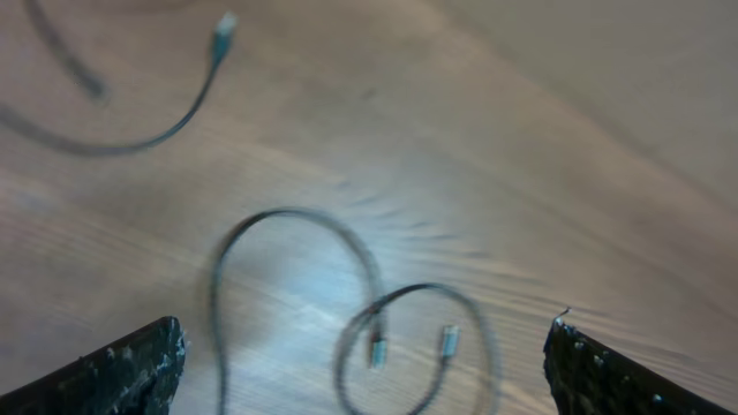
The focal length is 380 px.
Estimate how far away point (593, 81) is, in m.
0.473
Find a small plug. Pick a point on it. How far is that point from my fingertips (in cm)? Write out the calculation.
Where the fingertips would meet: at (366, 340), depth ≈ 9.5 cm
Small plug: at (450, 344), depth ≈ 38.1 cm
Ahead = object depth - fingertip depth = 38.1 - 9.5 = 28.6 cm
Right of the fingertips ≈ 8.2 cm
Down from the fingertips ≈ 10.5 cm
Total distance = √(ahead² + right² + down²) = √(28.6² + 8.2² + 10.5²) = 31.6 cm
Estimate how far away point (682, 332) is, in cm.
50.4
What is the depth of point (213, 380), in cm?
30.2
